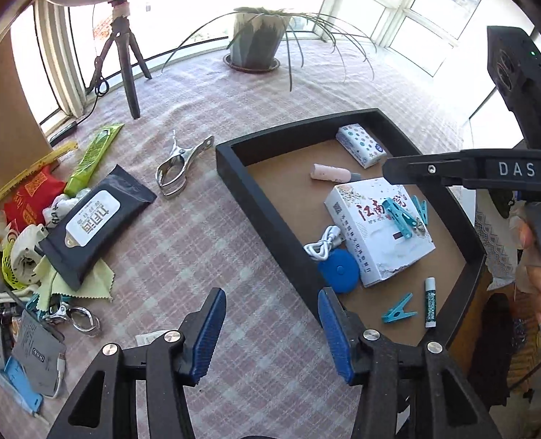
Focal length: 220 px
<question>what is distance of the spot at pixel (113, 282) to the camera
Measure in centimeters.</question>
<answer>I'd estimate 18.8 centimeters.</answer>
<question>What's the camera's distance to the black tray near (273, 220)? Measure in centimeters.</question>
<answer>Roughly 20.1 centimeters.</answer>
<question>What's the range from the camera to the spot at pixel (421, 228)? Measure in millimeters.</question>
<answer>Roughly 247 millimeters.</answer>
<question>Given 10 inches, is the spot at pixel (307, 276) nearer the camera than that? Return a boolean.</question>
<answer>true</answer>
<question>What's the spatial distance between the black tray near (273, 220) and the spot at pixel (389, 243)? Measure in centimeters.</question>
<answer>Looks like 13.7 centimeters.</answer>
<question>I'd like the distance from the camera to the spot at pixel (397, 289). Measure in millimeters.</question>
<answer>The depth is 243 millimeters.</answer>
